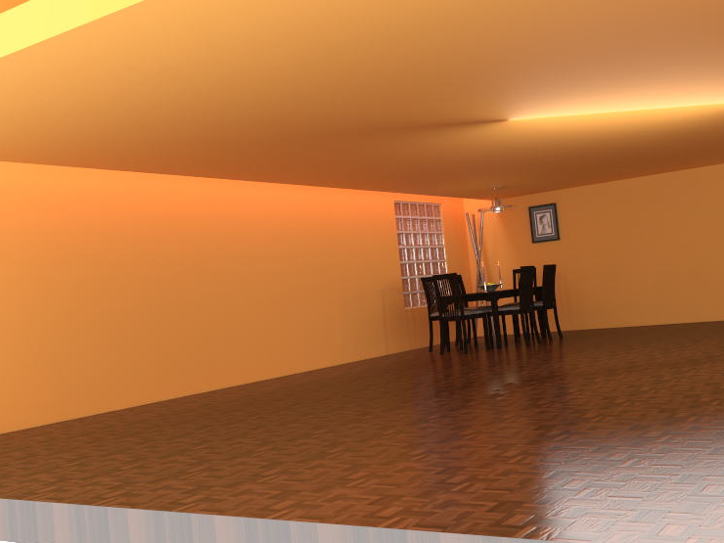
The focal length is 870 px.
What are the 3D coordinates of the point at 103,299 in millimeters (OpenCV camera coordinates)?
(-1917, 209, 6501)

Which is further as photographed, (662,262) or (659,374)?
(662,262)

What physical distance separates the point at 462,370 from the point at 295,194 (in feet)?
8.74

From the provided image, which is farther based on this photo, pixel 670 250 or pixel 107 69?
pixel 670 250

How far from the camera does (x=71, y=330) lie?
20.5 feet

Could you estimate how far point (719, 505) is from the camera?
2295mm

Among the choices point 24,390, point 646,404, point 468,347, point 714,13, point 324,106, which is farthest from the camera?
point 468,347

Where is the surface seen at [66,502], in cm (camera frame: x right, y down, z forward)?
(-110, 86, 327)

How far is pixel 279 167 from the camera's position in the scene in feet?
22.1

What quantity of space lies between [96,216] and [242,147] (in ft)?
4.84

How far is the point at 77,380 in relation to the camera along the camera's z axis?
626 cm

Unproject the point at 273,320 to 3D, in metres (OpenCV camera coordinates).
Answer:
(-0.81, 0.45, 8.02)

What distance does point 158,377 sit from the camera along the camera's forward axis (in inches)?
270

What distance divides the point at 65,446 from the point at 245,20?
108 inches

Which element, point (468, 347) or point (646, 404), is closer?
point (646, 404)

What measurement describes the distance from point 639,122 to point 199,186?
3616mm

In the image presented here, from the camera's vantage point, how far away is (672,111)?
591 cm

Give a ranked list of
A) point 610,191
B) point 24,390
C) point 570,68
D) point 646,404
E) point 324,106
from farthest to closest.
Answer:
1. point 610,191
2. point 24,390
3. point 324,106
4. point 570,68
5. point 646,404

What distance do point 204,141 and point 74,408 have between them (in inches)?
87.0

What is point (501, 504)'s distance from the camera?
255 centimetres

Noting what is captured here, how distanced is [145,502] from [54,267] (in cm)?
347

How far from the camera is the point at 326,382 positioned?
23.0ft

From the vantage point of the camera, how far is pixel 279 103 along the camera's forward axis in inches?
181
